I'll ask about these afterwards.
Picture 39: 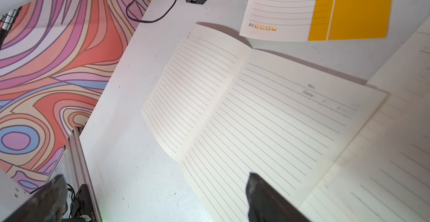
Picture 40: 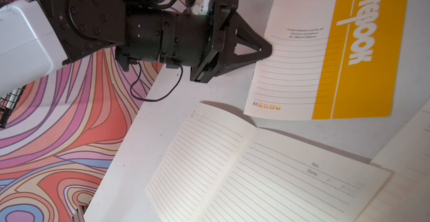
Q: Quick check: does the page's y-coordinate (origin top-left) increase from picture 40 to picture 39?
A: no
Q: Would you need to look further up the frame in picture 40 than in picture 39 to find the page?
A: no
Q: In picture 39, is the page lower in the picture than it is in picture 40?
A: no
